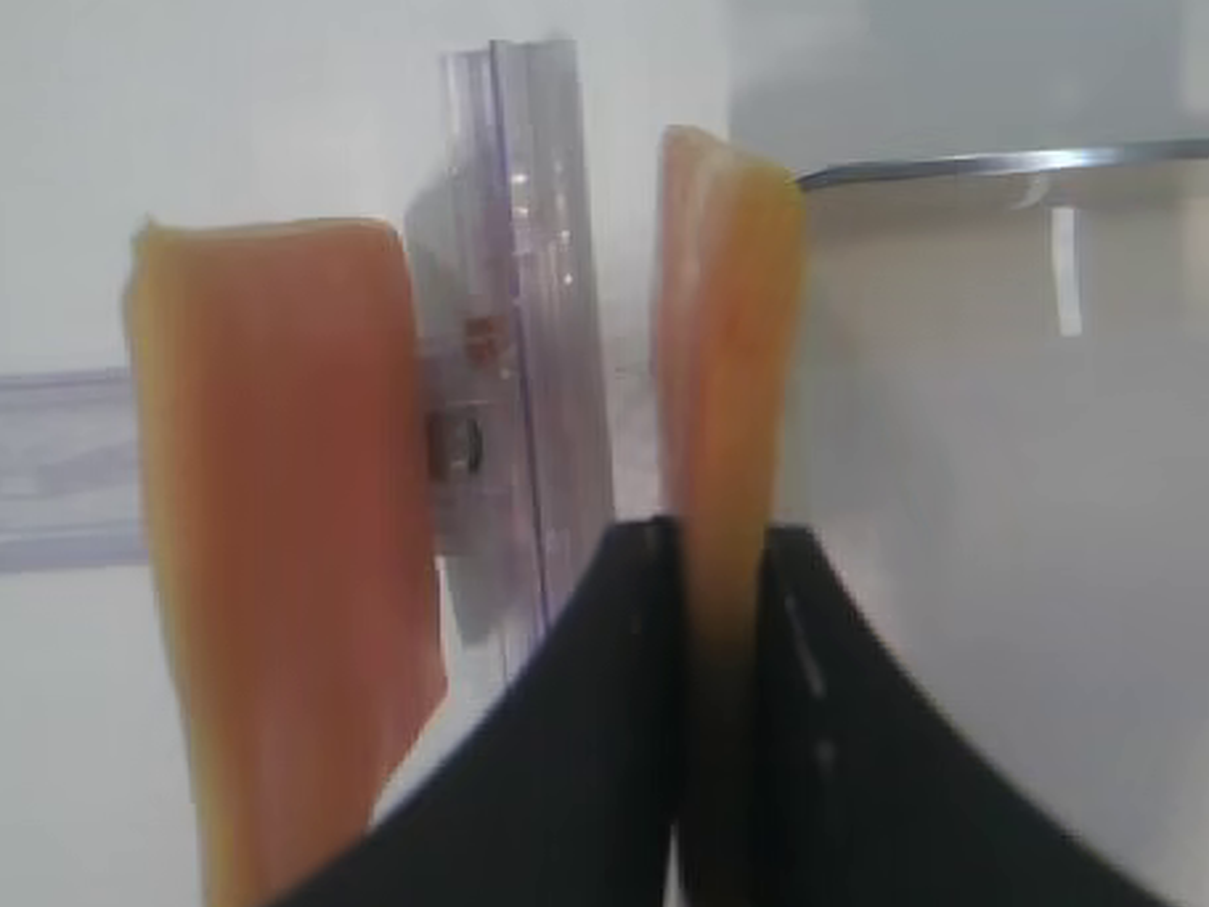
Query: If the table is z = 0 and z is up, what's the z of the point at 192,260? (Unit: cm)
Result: roughly 8.9 centimetres
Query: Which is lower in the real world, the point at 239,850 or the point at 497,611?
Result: the point at 497,611
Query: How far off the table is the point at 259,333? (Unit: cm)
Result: roughly 7.8 centimetres
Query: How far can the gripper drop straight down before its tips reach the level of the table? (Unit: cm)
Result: roughly 10.3 centimetres
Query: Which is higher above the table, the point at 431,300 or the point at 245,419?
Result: the point at 245,419
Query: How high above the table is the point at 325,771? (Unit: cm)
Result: roughly 7.8 centimetres
